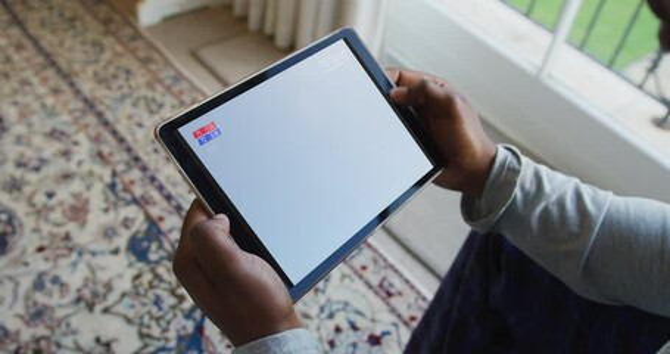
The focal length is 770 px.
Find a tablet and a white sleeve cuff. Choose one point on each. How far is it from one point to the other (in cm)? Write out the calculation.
Tablet: pixel (302, 157), depth ≈ 68.4 cm
White sleeve cuff: pixel (494, 191), depth ≈ 71.7 cm
Difference across the image ≈ 18.0 cm
Depth difference = 71.7 - 68.4 = 3.3 cm
Distance = sqrt(difference across the image^2 + depth difference^2) = sqrt(18.0^2 + 3.3^2) = 18.3 cm
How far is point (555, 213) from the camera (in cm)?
70.1
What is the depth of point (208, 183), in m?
0.63
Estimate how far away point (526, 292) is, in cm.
71.4
